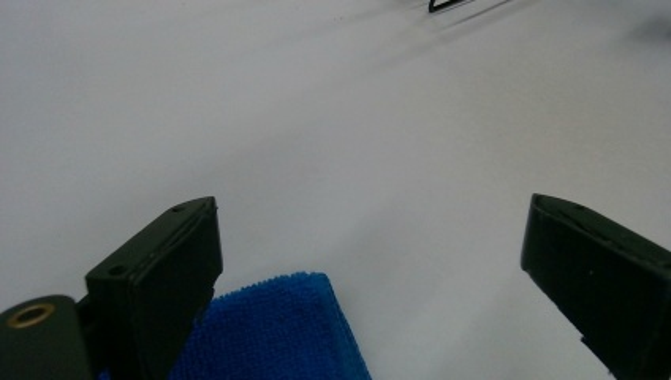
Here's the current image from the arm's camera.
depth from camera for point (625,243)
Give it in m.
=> That's 0.07m.
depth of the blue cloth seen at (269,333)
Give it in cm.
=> Around 13cm.
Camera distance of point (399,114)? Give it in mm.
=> Roughly 217mm.
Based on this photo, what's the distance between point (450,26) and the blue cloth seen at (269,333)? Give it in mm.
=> The distance is about 289mm.
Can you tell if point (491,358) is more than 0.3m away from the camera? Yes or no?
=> no
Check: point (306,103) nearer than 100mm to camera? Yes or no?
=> no
